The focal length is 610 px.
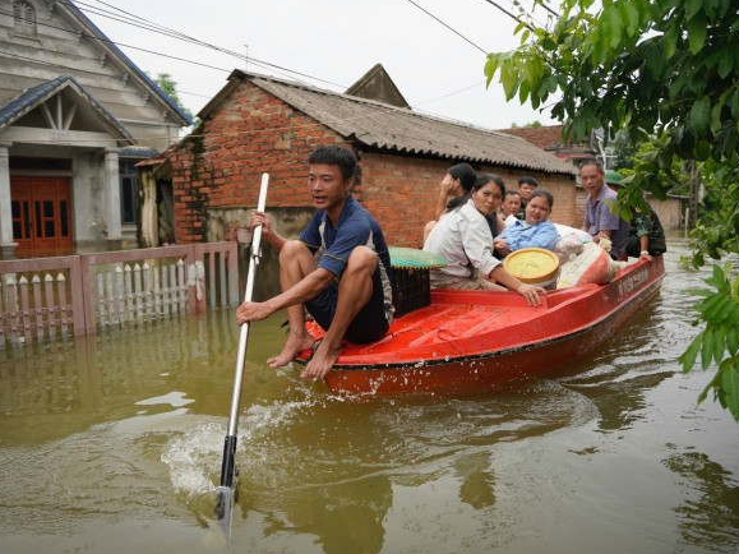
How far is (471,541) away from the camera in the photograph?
2.76 m

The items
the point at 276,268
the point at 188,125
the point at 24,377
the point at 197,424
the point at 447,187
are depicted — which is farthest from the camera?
the point at 188,125

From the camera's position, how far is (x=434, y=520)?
2.93 m

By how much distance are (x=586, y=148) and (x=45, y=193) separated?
2362cm

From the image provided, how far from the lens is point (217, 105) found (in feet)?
31.7

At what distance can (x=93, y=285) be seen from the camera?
696 cm

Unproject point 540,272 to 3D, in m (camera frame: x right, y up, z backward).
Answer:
(1.51, 0.04, -5.44)

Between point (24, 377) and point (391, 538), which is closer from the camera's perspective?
point (391, 538)

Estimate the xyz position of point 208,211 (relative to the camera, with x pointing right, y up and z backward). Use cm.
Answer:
(-257, 105, -966)

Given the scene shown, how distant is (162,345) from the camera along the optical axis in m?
6.54

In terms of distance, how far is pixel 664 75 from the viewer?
7.98 ft

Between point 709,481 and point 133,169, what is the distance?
18675mm

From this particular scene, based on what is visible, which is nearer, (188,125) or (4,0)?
(4,0)

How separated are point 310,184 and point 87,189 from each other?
1556 cm

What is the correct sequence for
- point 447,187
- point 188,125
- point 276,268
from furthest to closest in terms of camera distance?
point 188,125 > point 276,268 > point 447,187

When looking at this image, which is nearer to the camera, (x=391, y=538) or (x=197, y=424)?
(x=391, y=538)

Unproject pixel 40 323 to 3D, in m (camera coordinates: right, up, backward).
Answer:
(-3.48, -0.49, -6.36)

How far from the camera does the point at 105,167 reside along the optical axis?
17.0 metres

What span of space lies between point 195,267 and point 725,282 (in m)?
6.89

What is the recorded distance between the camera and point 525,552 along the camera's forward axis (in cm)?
268

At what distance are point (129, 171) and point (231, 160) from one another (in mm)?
10970

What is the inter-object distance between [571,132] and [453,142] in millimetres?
9071

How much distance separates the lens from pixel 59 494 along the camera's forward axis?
313 cm
